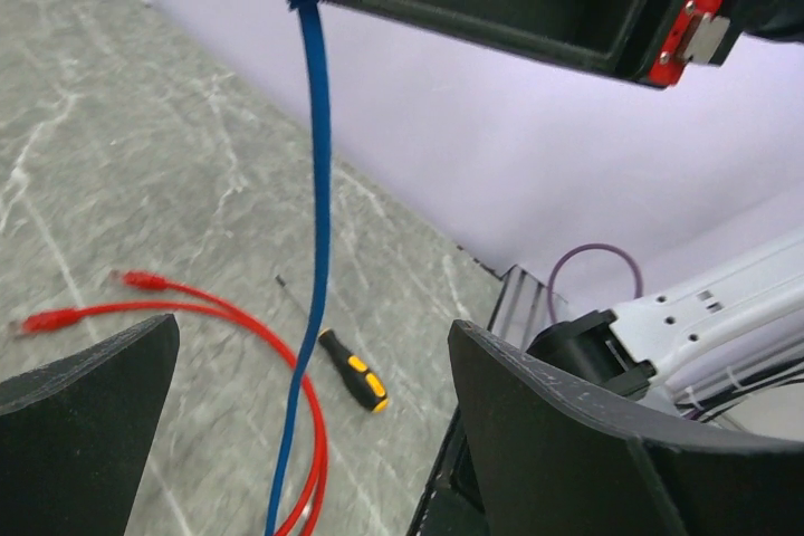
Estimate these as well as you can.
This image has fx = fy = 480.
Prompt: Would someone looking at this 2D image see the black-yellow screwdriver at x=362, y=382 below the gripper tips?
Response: yes

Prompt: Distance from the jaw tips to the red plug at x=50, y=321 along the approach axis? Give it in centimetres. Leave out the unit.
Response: 10.1

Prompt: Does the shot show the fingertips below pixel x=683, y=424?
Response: no

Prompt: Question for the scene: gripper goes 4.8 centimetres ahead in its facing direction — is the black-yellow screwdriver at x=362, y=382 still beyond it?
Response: yes

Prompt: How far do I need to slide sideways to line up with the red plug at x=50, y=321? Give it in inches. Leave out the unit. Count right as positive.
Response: -7.5

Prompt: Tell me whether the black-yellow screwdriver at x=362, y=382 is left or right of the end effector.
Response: right

